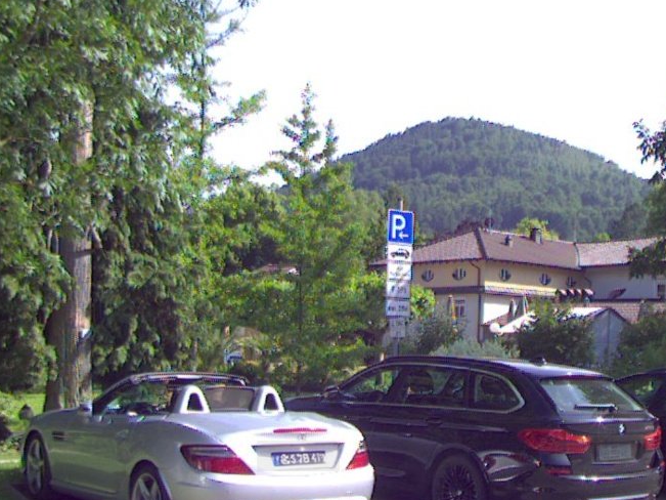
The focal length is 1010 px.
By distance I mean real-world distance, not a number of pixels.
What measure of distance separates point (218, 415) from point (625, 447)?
143 inches

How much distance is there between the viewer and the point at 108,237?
67.8ft

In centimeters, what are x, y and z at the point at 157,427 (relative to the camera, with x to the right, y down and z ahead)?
(-131, 128, 747)

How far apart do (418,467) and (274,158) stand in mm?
18718

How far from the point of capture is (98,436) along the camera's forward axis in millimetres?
8267

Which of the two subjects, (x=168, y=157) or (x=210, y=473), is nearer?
(x=210, y=473)

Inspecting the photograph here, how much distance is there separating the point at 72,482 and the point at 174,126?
3206mm

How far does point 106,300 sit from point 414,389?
1241cm

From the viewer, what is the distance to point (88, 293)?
72.9ft

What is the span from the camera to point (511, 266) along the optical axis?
75.7 m

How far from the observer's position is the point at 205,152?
96.4 feet

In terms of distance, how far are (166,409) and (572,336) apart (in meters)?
30.7

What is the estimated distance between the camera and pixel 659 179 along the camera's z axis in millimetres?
12929

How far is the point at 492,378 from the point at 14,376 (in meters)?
12.5

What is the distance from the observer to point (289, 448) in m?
7.50

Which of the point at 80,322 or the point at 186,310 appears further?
the point at 186,310

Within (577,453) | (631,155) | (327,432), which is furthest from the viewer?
(631,155)

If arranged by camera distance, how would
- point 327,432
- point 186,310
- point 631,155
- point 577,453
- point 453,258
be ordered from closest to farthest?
point 327,432 < point 577,453 < point 631,155 < point 186,310 < point 453,258

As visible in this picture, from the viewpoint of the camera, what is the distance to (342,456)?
7.64 m

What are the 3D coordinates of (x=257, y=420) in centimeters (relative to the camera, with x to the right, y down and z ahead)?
(-56, 122, 745)

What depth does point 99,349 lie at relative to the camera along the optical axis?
20227 mm

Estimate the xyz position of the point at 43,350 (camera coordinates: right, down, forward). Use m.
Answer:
(-5.45, 1.83, 19.05)

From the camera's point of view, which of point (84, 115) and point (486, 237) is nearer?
point (84, 115)
